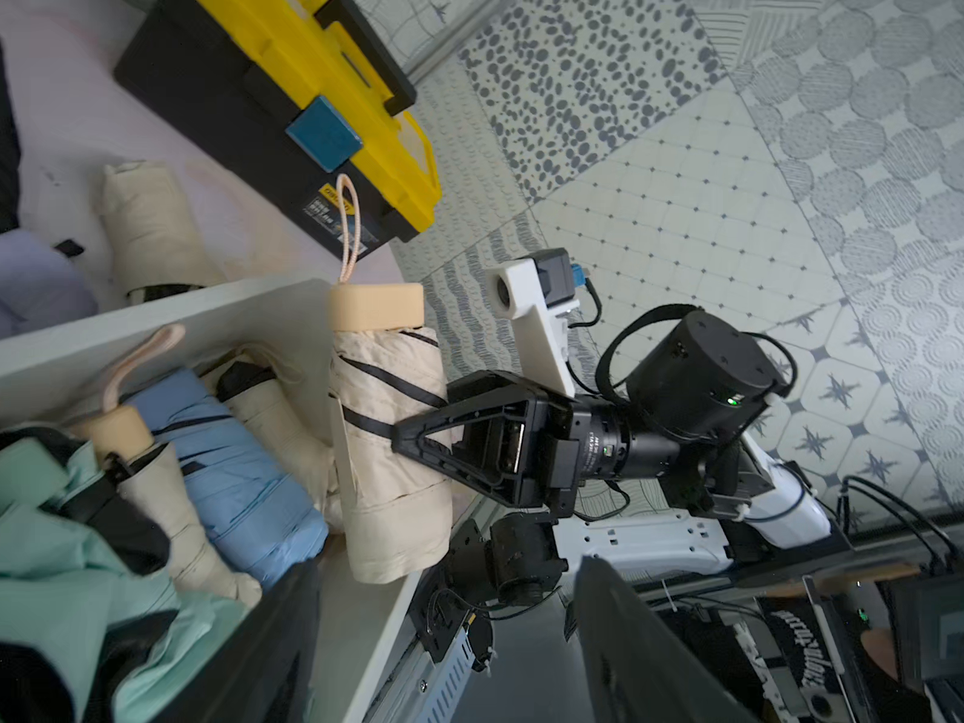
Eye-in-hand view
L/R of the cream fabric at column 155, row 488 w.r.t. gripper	Left
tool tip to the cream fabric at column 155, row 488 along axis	9.6 cm
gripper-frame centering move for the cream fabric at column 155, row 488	15.1 cm left / 6.5 cm down
